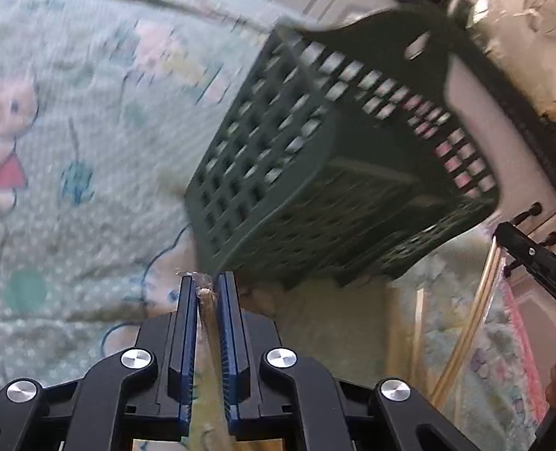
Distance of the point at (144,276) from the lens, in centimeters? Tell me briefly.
The estimated depth of the point at (144,276) from the camera is 17.4 cm.
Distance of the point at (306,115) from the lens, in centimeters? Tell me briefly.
The estimated depth of the point at (306,115) from the camera is 12.7 cm.
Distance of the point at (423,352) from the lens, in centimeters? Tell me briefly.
The estimated depth of the point at (423,352) from the camera is 27.1 cm.
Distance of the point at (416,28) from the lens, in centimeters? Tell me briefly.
The estimated depth of the point at (416,28) from the camera is 16.8 cm.
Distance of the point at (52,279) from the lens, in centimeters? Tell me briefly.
The estimated depth of the point at (52,279) from the camera is 14.4 cm.
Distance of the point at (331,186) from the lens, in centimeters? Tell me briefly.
The estimated depth of the point at (331,186) from the camera is 13.7 cm.
